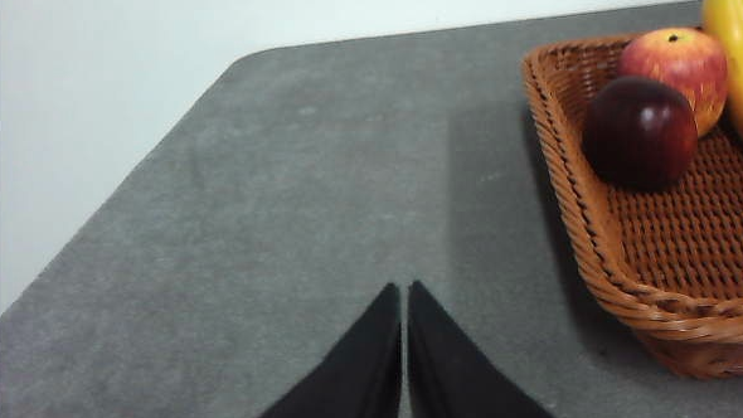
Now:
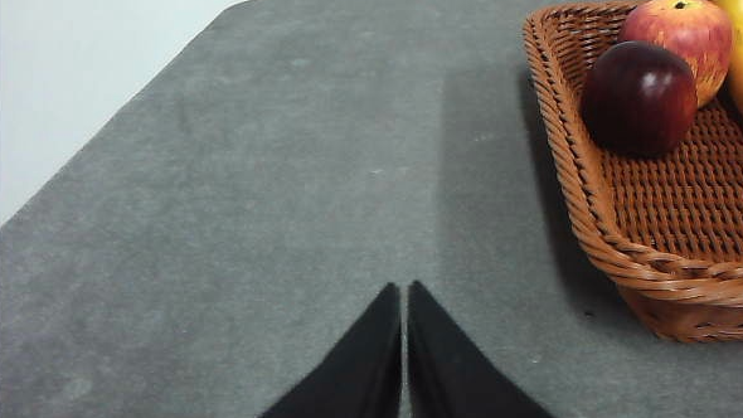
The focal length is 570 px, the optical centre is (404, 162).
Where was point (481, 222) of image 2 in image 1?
[491, 263]
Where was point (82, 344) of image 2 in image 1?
[104, 407]
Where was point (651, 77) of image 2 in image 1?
[649, 112]
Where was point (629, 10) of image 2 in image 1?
[624, 44]
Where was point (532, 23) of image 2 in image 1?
[529, 62]
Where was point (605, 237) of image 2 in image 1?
[610, 278]
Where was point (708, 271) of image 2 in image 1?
[715, 308]
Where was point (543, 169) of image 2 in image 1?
[550, 206]
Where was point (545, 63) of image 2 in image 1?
[545, 102]
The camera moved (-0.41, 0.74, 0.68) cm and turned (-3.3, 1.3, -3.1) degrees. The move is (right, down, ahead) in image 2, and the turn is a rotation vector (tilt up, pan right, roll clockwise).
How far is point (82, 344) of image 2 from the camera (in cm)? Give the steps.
In image 1: (104, 407)
Lens distortion: small
Corrected for the turn = (104, 407) rotated by (3.3, -1.3, 3.1) degrees = (82, 355)
Disparity in y = 355 - 344 = 11 px
Pixels from centre = 355 - 162 = 193 px
Depth = (focal length * move down - pixels from centre * move ahead) / disparity = (570 * 0.74 - 193 * 0.68) / 11 = (421.8 - 131.24) / 11 = 290.56 / 11 = 26.4 cm
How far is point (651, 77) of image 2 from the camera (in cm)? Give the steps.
In image 1: (649, 112)
Lens distortion: small
Corrected for the turn = (649, 112) rotated by (3.3, -1.3, 3.1) degrees = (638, 92)
Disparity in y = 92 - 77 = 15 px
Pixels from centre = 92 - 162 = -70 px
Depth = (focal length * move down - pixels from centre * move ahead) / disparity = (570 * 0.74 - (-70) * 0.68) / 15 = (421.8 - (-47.6)) / 15 = 469.4 / 15 = 31.3 cm
